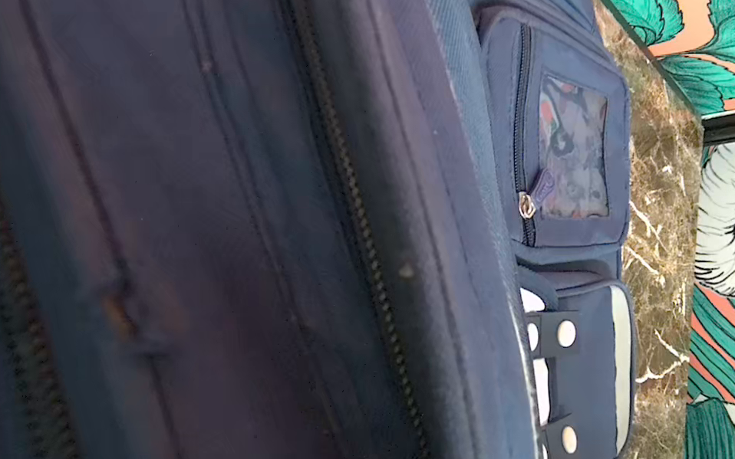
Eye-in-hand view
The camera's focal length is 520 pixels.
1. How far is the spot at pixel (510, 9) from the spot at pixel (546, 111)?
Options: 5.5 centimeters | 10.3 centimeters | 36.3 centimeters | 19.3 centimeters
5.5 centimeters
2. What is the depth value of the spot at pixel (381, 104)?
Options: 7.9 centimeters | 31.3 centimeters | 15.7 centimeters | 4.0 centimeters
7.9 centimeters
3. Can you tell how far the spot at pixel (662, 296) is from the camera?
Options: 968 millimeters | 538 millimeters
538 millimeters
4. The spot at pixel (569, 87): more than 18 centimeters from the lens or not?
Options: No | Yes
Yes
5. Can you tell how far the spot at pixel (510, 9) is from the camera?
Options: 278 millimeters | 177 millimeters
278 millimeters
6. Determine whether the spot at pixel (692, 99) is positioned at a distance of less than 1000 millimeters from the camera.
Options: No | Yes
Yes
